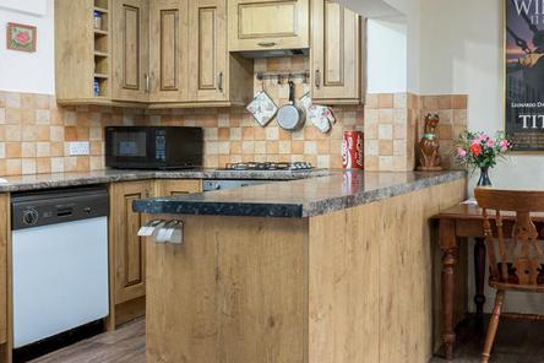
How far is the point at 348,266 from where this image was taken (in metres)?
2.31

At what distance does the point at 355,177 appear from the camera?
3.41 m

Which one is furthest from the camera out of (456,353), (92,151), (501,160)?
(92,151)

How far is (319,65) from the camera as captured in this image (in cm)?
439

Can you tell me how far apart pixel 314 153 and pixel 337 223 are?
258cm

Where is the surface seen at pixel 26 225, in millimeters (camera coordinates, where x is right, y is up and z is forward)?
(-1216, -222, 3625)

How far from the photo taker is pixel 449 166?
14.1ft

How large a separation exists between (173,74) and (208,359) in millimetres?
3007

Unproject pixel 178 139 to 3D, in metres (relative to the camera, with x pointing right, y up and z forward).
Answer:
(-0.62, 0.29, 4.75)

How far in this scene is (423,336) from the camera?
3.24m

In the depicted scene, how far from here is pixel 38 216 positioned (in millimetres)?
3686

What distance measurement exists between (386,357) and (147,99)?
2.86 m

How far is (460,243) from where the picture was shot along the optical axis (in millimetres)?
3985

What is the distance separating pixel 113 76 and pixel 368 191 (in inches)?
108

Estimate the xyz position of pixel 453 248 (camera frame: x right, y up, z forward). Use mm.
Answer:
(936, -344, 3303)

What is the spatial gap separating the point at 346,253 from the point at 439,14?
2584 mm

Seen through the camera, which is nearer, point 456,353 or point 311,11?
point 456,353

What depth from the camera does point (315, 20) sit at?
4.38 m

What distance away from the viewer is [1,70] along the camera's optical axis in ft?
14.2

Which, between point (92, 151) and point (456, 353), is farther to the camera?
point (92, 151)

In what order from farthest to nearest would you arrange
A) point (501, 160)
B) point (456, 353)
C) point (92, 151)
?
point (92, 151)
point (501, 160)
point (456, 353)

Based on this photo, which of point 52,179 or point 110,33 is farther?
point 110,33

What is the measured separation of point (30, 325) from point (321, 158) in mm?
2119
